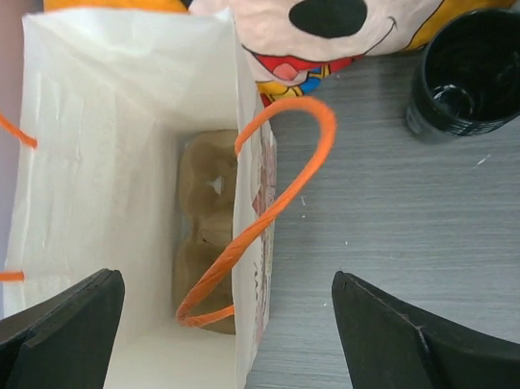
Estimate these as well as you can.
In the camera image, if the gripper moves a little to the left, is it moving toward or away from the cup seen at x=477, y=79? away from
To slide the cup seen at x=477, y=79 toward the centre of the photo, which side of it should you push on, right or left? right
